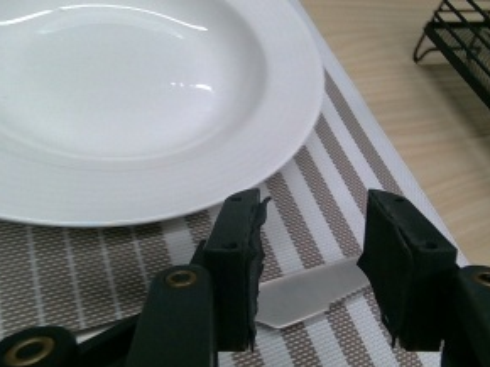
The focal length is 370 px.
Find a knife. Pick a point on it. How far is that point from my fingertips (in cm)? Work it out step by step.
Where the fingertips would meet: pixel (315, 227), depth ≈ 11.4 cm
Knife: pixel (310, 295), depth ≈ 16.7 cm
Ahead = object depth - fingertip depth = 16.7 - 11.4 = 5.3 cm
Right of the fingertips ≈ 0.2 cm
Down from the fingertips ≈ 3.4 cm
Distance = √(ahead² + right² + down²) = √(5.3² + 0.2² + 3.4²) = 6.3 cm
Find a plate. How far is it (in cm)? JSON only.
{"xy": [95, 102], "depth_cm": 18.4}
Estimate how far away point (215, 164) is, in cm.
15.2
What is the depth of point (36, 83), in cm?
17.9
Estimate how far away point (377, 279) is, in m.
0.09
